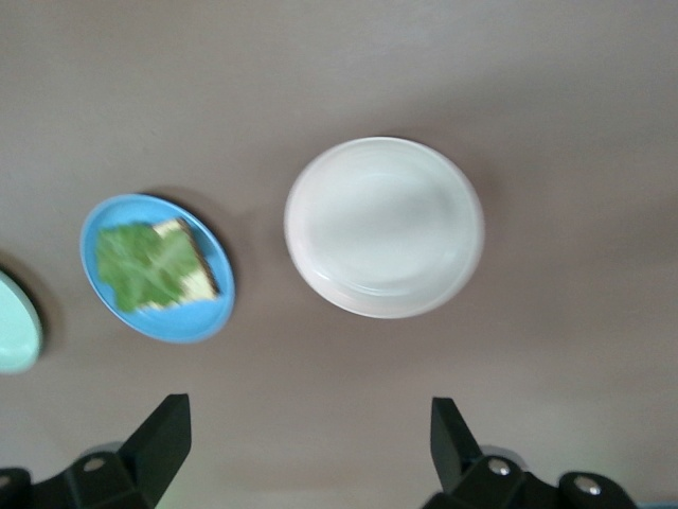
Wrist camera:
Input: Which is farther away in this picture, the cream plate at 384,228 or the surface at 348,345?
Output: the surface at 348,345
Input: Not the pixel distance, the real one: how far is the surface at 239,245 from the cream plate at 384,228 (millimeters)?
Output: 170 millimeters
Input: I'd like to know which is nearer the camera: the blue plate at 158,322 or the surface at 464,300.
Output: the surface at 464,300
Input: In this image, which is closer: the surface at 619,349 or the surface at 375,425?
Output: the surface at 619,349
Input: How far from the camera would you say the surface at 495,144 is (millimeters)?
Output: 385 millimeters
